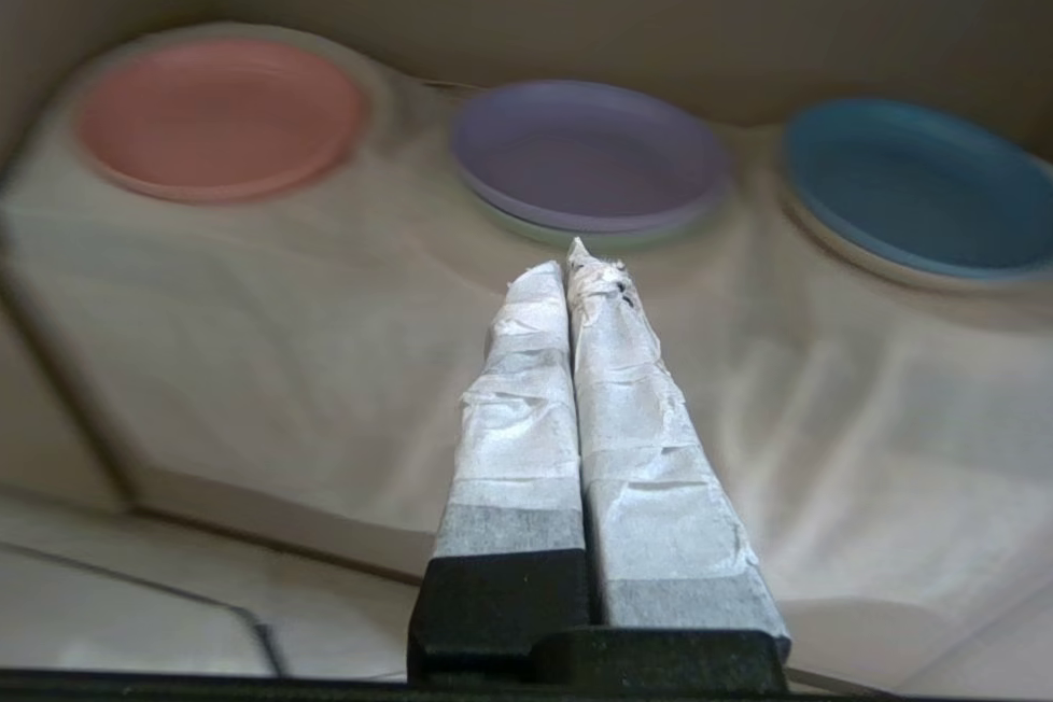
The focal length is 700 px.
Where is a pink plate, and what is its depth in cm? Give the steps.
Pixel: (220, 118)
Endpoints: (75, 118), (370, 118)
Span in pixels = 370 − 75 = 295 px
True span ≈ 20.4 cm
Distance from the camera = focal length × true span / span in pixels = 700 × 20.4 / 295 = 48.4 cm
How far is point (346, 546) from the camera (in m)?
0.708
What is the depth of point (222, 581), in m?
0.750
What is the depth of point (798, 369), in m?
0.418
